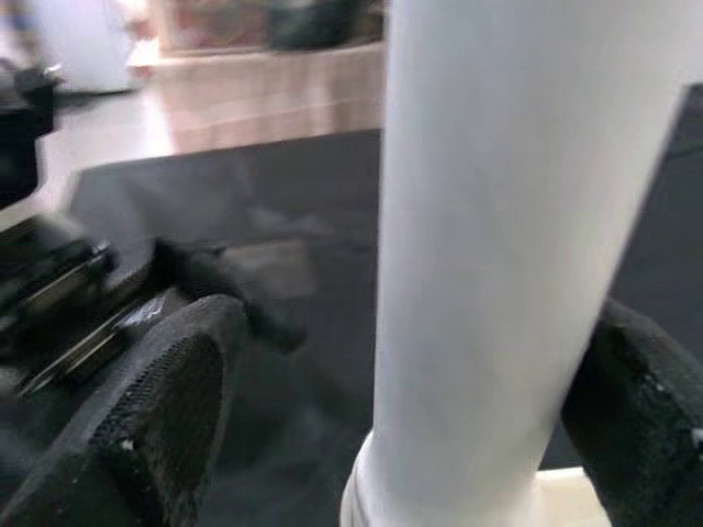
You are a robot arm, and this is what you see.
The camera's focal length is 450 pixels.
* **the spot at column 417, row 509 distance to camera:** 8 cm
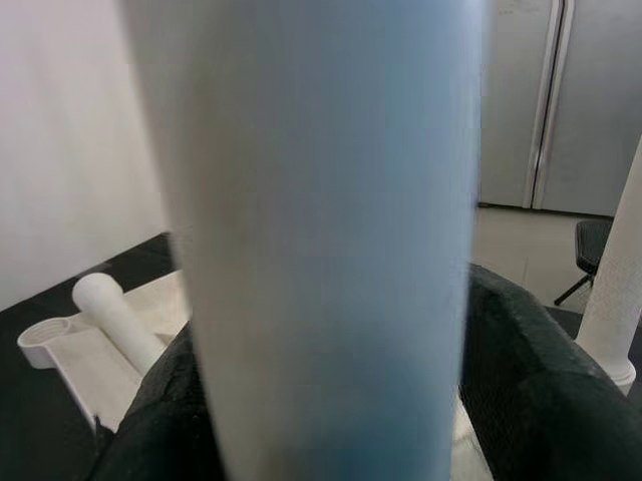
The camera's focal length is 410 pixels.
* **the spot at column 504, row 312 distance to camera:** 7 cm
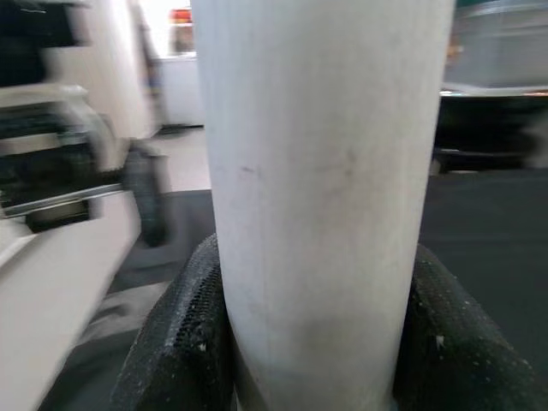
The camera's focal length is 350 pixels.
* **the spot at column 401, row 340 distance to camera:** 7 cm
